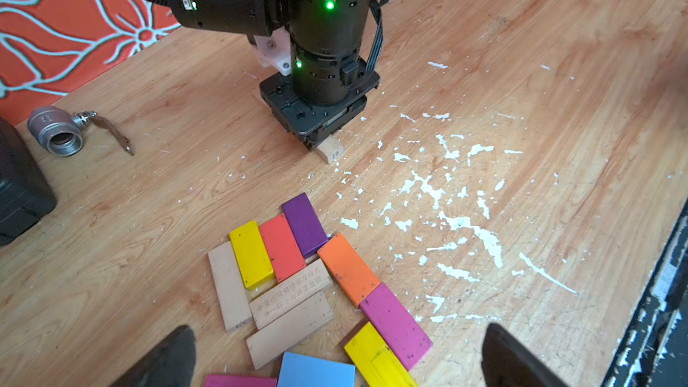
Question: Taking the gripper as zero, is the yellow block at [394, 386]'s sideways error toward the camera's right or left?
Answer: Right

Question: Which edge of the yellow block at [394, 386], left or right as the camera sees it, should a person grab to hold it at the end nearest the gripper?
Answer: Left

